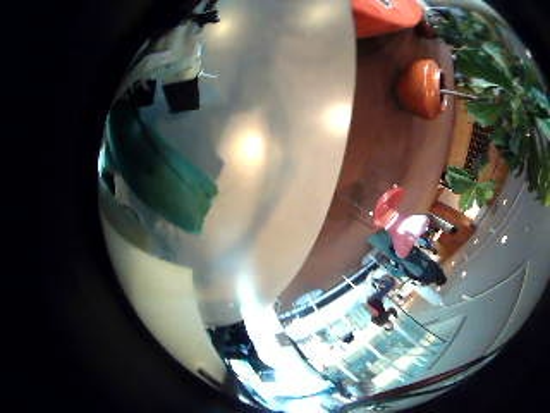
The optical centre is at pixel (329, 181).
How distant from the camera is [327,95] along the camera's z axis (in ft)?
0.304

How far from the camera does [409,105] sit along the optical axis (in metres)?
1.086

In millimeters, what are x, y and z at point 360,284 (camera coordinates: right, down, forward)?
(713, 2460, 2529)

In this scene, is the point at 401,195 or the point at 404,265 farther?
the point at 404,265

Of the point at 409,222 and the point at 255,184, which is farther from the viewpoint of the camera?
the point at 409,222

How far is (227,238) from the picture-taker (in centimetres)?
8.9

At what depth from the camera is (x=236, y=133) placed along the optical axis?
69 millimetres

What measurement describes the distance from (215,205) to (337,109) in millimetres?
126

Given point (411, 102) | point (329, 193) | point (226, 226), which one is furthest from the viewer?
point (411, 102)

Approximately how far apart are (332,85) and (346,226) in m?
1.717

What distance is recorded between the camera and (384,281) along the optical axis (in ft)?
7.210

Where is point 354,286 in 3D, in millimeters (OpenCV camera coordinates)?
(545, 2314, 2336)

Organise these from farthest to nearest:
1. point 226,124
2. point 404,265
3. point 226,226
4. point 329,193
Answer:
point 404,265 → point 329,193 → point 226,226 → point 226,124

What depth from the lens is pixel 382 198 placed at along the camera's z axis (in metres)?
1.015

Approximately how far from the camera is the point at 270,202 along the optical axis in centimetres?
10.3

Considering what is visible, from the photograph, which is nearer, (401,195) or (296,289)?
(401,195)

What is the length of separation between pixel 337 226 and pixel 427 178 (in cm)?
294.5

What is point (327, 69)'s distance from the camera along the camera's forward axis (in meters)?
0.082

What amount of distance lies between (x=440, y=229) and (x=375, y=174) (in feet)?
20.463

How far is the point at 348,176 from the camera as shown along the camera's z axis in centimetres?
126.4

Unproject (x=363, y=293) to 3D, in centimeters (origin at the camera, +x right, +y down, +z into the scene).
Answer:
(78.5, 263.3, 238.8)

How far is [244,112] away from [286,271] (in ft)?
0.620

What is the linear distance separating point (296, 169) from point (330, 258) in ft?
6.911
